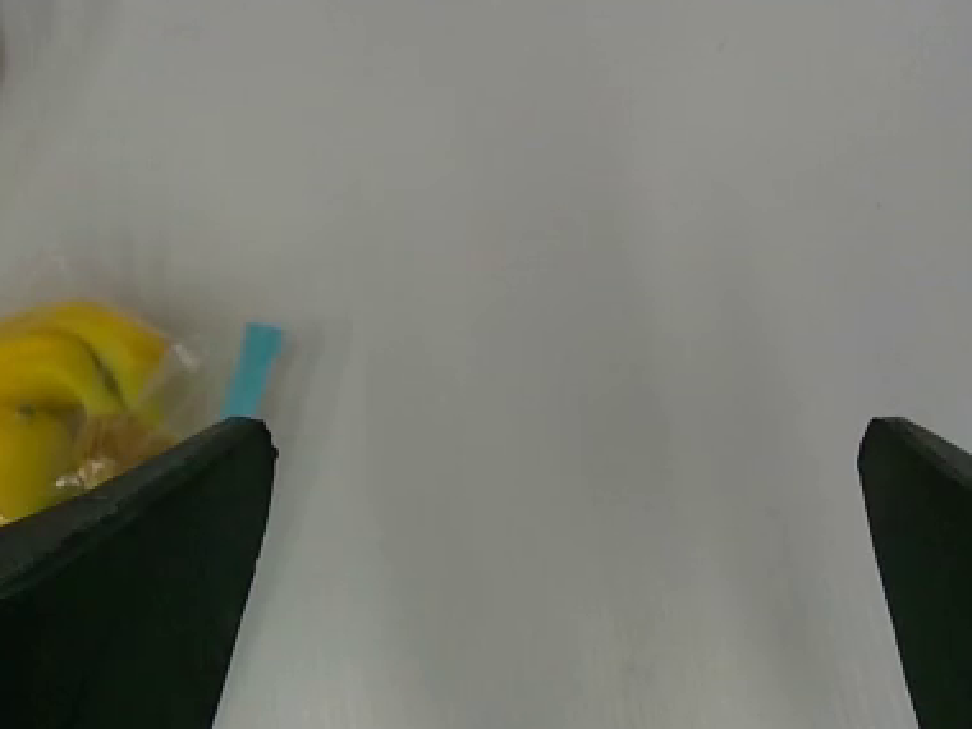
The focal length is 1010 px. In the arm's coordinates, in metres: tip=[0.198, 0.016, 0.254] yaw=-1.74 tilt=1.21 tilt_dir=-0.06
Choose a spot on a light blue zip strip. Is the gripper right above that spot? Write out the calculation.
Light blue zip strip: at (262, 341)
Spot straight below the gripper: (749, 554)
Error right in the image ≈ -0.201 m
Error up in the image ≈ 0.089 m
Image right, in the arm's axes = (cos(yaw), sin(yaw)) = (cos(-1.74), sin(-1.74)) = (-0.168, -0.986)
Image up, in the arm's axes = (-sin(yaw), cos(yaw)) = (0.986, -0.168)
Move = error right · image right + error up · image up = -0.201 · (-0.168, -0.986) + 0.089 · (0.986, -0.168) = (0.122, 0.183) m
Target = tip + move = (0.198, 0.016) + (0.122, 0.183) = (0.320, 0.199) m
Length of the move = √(0.122² + 0.183²) = 0.220 m
Lined up (within 0.02 m)? 0.220 ≥ 0.02, so no
